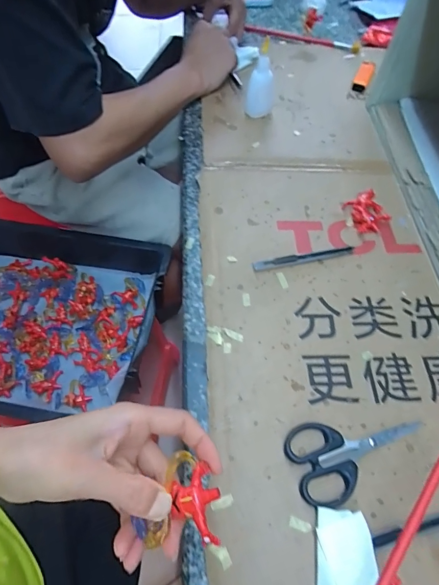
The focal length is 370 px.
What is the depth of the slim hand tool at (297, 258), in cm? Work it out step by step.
Edges: (252, 268), (354, 249)
True span parallel to the image plane: about 12.0 cm
Span in pixels = sqrt((354 - 252)^2 + (268 - 249)^2) = 104 px
Distance = focal length * true span / span in pixels = 370 * 12.0 / 104 = 42.7 cm
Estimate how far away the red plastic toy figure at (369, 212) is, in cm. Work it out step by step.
Edges: (355, 197), (378, 233)
True span parallel to the image plane: about 5.3 cm
Span in pixels = sqrt((378 - 355)^2 + (233 - 197)^2) = 43 px
Distance = focal length * true span / span in pixels = 370 * 5.3 / 43 = 45.6 cm
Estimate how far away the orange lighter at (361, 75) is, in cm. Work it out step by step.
Edges: (371, 62), (356, 92)
True span parallel to the image plane: about 5.8 cm
Span in pixels = sqrt((371 - 356)^2 + (92 - 62)^2) = 34 px
Distance = focal length * true span / span in pixels = 370 * 5.8 / 34 = 63.1 cm
